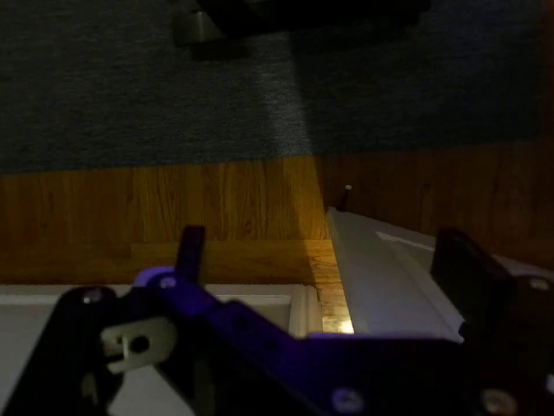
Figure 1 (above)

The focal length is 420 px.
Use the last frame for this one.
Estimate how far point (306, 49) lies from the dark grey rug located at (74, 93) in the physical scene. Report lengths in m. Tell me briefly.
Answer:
Roughly 0.71 m.
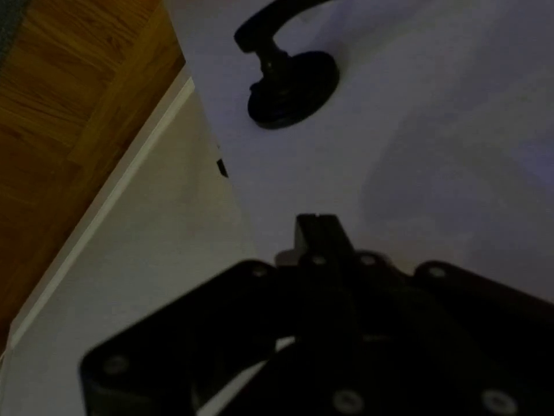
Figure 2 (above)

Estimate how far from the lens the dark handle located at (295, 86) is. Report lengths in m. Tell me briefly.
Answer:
Estimated at 0.27 m.
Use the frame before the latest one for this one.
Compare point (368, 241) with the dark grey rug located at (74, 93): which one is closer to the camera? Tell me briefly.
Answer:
Point (368, 241), it seems.
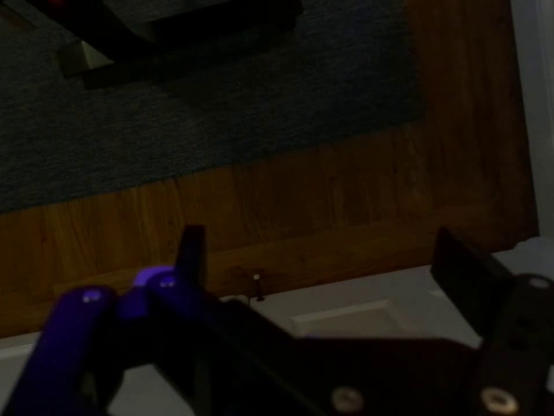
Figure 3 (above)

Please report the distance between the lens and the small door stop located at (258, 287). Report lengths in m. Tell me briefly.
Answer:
1.26 m or so.
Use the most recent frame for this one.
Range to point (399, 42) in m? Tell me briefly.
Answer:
The camera is 1.22 m from point (399, 42).
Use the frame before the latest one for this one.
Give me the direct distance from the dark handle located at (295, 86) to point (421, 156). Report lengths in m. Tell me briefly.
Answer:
Around 0.10 m.
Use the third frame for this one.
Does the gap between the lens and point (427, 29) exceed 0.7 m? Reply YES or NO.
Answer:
YES
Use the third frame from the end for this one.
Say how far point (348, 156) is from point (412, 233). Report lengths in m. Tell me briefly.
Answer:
I'd say 0.28 m.
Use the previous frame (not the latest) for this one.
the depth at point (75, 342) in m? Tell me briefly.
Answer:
1.04 m from the camera.
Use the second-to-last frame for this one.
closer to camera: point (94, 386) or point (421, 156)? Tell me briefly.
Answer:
Point (94, 386) is nearer the lens.
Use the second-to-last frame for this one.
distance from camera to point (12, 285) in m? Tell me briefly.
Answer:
Its depth is about 1.46 m.
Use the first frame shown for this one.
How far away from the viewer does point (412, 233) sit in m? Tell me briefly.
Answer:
Looks like 1.18 m.
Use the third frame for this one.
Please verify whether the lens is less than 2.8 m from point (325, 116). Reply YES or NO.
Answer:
YES
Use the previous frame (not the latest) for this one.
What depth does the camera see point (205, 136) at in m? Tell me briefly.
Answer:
The camera is 0.91 m from point (205, 136).
